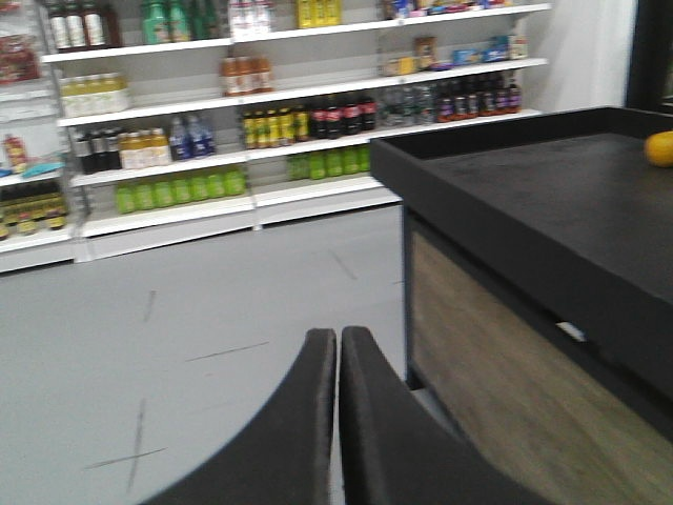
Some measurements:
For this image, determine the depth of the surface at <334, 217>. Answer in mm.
around 3064 mm
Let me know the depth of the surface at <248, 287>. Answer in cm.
around 231.3 cm
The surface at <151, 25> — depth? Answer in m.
around 2.644 m
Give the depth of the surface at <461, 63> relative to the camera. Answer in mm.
around 3257 mm
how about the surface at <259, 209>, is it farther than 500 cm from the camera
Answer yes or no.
no
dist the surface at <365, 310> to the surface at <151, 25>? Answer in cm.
around 181.7 cm
